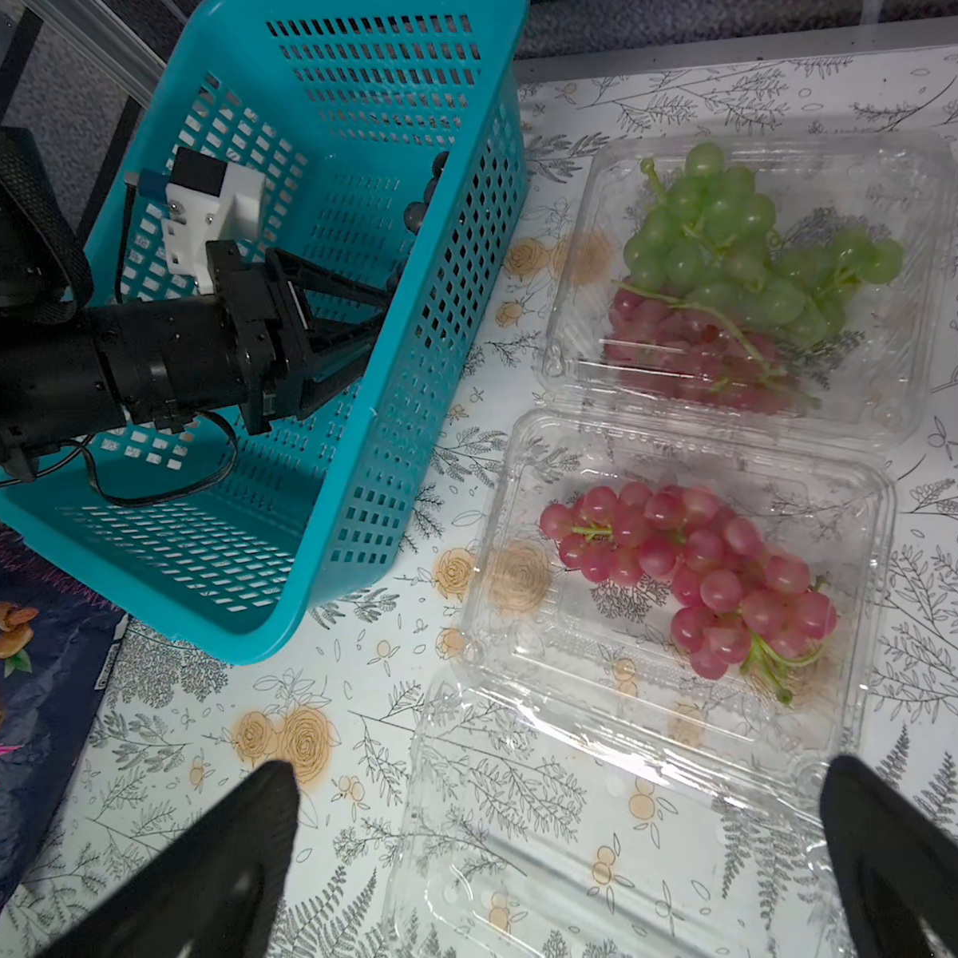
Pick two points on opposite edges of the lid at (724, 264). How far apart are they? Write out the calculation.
Actual span ≈ 20.9 cm
Opposite edges: (571, 239), (938, 299)
Span in pixels = √((938 − 571)² + (299 − 239)²) = 372 px
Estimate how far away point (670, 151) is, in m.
0.344
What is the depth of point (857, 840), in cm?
8.8
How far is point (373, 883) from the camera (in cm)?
30.6
